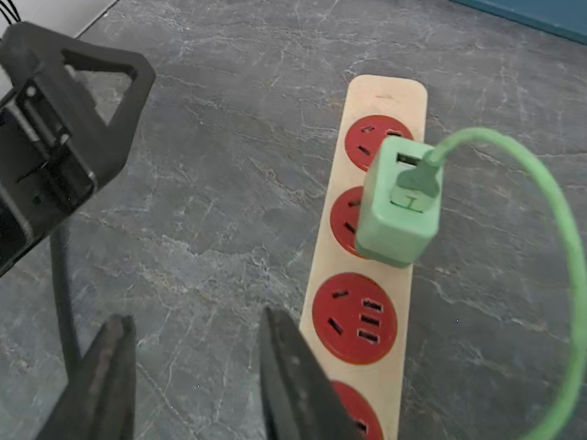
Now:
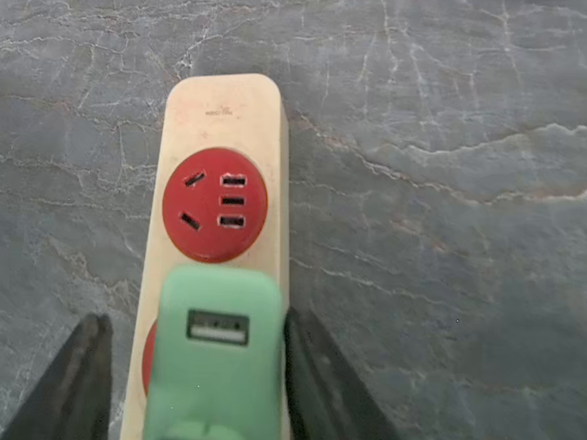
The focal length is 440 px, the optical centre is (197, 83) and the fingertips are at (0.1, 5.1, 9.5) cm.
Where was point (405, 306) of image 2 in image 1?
[494, 234]
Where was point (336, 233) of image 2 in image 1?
[451, 188]
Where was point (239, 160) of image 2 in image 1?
[397, 124]
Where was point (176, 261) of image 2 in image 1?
[354, 171]
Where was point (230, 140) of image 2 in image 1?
[392, 113]
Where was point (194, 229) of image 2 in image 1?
[367, 155]
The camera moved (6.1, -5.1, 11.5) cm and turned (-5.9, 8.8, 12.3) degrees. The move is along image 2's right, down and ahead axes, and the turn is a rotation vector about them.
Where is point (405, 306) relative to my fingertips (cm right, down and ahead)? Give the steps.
Same point in image 1: (494, 234)
Lens distortion: small
Without the rotation = (494, 234) rotated by (5.9, -8.8, -12.3) degrees = (417, 122)
Parallax in y = 122 - 306 = -184 px
Pixels from centre = 122 - 83 = 39 px
Depth = (focal length × move down - pixels from centre × move ahead) / parallax = (440 × (-5.1) - 39 × 11.5) / (-184) = (-2244 - 448.5) / (-184) = -2692.5 / (-184) = 14.6 cm
Right of the camera ≈ 6.9 cm
Down from the camera ≈ 6.9 cm
Offset = (right, down, depth) - fingertips = (6.9, 6.9, 14.6) - (0.1, 5.1, 9.5) = (6.8, 1.8, 5.1) cm
Between the fingers? no
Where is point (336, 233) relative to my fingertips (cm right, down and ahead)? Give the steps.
Same point in image 1: (451, 188)
Lens distortion: small
Without the rotation = (451, 188) rotated by (5.9, -8.8, -12.3) degrees = (376, 91)
Parallax in y = 91 - 233 = -142 px
Pixels from centre = 91 - 83 = 8 px
Depth = (focal length × move down - pixels from centre × move ahead) / parallax = (440 × (-5.1) - 8 × 11.5) / (-142) = (-2244 - 92) / (-142) = -2336 / (-142) = 16.5 cm
Right of the camera ≈ 5.2 cm
Down from the camera ≈ 5.2 cm
Offset = (right, down, depth) - fingertips = (5.2, 5.2, 16.5) - (0.1, 5.1, 9.5) = (5.1, 0.1, 7.0) cm
Between the fingers? no
